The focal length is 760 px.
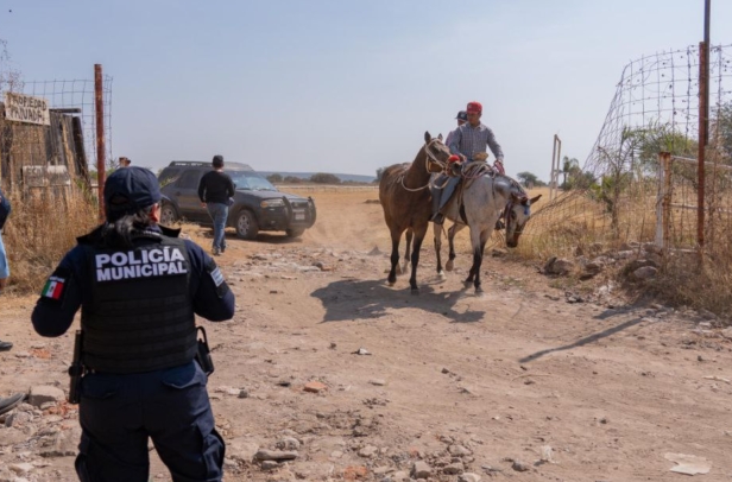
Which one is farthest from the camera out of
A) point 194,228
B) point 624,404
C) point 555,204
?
point 194,228

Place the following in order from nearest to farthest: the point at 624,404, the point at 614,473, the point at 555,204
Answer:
the point at 614,473, the point at 624,404, the point at 555,204

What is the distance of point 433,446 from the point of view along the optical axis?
515cm

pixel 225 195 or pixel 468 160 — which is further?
pixel 225 195

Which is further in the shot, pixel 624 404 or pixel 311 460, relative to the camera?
pixel 624 404

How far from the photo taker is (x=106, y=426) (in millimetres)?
3193

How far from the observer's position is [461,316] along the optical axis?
30.7 feet

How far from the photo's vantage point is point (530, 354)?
25.1ft

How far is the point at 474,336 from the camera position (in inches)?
330

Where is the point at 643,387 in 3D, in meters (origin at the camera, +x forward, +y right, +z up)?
(6.50, 2.42, -1.28)

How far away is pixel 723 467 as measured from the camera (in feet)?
15.9

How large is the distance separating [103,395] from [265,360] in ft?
13.8

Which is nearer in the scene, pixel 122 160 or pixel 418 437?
pixel 418 437

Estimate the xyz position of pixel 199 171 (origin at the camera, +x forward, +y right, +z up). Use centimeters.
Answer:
(1838, -396, 165)

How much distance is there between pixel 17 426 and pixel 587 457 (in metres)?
4.16

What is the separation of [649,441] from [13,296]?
8463mm

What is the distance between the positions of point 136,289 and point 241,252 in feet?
37.4

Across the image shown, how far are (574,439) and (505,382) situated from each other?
141 centimetres

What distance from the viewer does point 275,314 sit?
949 centimetres

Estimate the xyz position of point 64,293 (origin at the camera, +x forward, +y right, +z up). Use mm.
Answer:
(3253, -1258, -223)

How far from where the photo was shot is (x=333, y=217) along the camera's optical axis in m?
25.8

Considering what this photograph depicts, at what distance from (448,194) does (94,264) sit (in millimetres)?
7910

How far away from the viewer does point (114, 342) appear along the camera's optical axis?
3.25m
